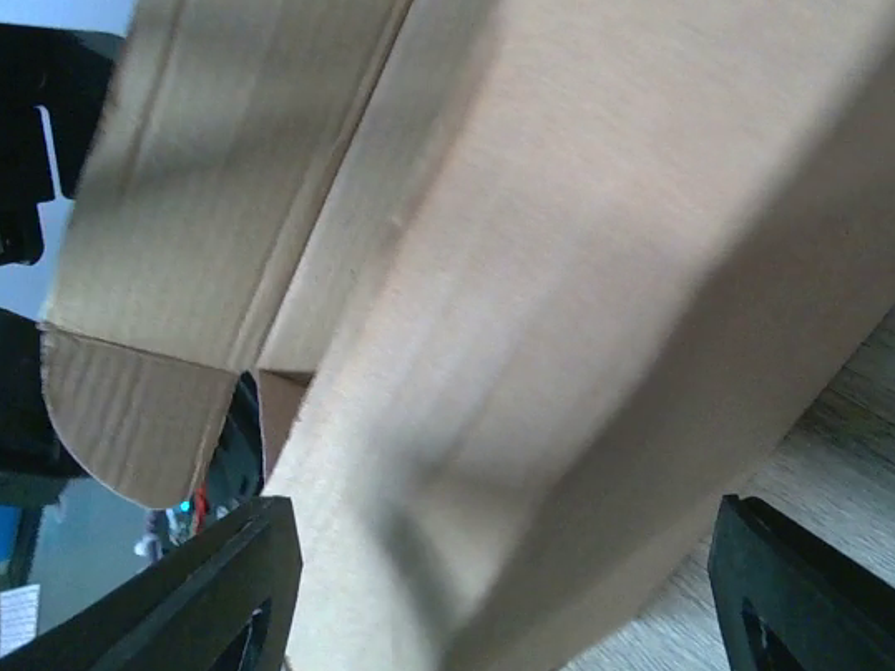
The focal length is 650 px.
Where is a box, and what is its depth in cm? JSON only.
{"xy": [543, 193], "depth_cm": 8.4}
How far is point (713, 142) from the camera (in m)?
0.069
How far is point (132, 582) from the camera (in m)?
0.065
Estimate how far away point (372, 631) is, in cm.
10.3
